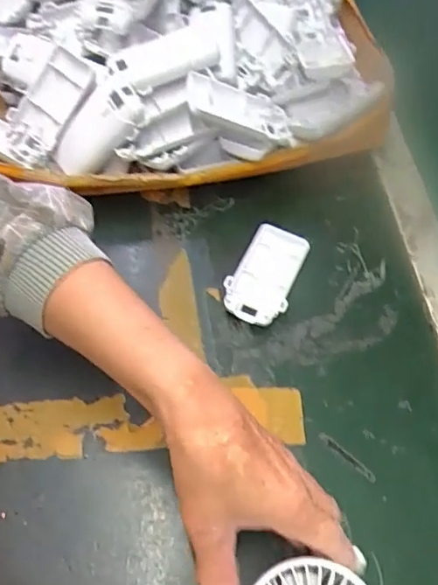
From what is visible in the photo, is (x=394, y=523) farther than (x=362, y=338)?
No

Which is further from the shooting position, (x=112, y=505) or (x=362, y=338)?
(x=362, y=338)

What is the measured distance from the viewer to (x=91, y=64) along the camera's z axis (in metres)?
0.493

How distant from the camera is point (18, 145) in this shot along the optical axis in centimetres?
49.6

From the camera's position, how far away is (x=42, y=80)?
0.491 metres

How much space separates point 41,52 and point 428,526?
489 mm

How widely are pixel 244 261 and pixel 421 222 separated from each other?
0.577 feet

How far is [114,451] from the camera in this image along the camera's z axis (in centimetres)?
39.4

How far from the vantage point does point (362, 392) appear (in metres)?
0.422

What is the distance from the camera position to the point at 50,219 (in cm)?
33.6

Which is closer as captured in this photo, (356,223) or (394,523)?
(394,523)

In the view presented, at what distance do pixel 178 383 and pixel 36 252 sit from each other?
4.71 inches

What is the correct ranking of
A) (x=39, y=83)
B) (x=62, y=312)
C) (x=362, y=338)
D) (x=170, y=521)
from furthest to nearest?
(x=39, y=83)
(x=362, y=338)
(x=170, y=521)
(x=62, y=312)

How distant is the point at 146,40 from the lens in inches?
19.36

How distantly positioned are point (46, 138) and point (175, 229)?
13.0 cm

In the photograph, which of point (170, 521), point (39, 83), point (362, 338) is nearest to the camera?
point (170, 521)

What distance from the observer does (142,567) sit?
13.91 inches

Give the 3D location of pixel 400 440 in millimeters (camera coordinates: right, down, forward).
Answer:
(141, 115, 409)

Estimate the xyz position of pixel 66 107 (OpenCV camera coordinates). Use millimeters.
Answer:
(-129, -156, 489)

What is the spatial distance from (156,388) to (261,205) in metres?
0.273

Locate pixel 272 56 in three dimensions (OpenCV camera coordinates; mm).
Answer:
(50, -214, 520)

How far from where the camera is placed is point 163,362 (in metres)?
0.297

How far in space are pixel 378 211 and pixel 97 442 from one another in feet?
1.067
